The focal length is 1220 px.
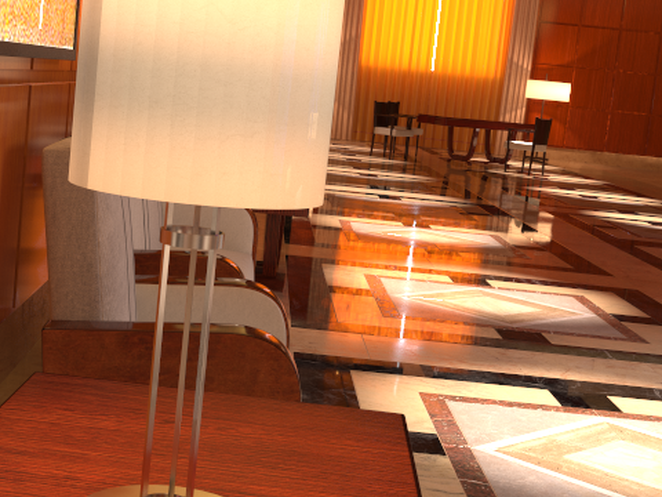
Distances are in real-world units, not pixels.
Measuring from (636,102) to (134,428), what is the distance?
77.3ft

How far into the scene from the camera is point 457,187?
15.1m

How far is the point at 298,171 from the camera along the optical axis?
149 cm

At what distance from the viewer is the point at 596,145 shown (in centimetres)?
2462

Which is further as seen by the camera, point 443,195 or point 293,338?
point 443,195

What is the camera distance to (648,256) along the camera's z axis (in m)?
10.0

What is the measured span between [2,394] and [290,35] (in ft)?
9.56

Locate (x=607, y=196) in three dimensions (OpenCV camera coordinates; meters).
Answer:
(3.56, -0.67, 16.13)

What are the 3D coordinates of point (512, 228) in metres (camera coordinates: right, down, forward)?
(1.60, -0.18, 11.02)

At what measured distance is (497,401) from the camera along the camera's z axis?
475 centimetres

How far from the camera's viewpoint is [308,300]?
21.0 ft

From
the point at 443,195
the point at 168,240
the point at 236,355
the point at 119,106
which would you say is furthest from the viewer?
the point at 443,195

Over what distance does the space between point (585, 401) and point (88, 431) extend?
323cm

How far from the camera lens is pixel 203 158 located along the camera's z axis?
143 centimetres

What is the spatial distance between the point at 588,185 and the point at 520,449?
1420 cm

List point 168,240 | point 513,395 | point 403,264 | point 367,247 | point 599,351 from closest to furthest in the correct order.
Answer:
point 168,240 < point 513,395 < point 599,351 < point 403,264 < point 367,247

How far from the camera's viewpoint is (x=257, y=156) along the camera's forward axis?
4.74ft

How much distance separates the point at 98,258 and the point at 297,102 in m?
1.30

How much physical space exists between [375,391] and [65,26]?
5.83 feet

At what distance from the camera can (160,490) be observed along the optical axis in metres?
1.75

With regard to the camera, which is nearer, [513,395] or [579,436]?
[579,436]

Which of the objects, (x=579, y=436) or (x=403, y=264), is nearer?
(x=579, y=436)

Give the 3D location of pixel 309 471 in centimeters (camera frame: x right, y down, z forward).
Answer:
(-3, 35, 195)
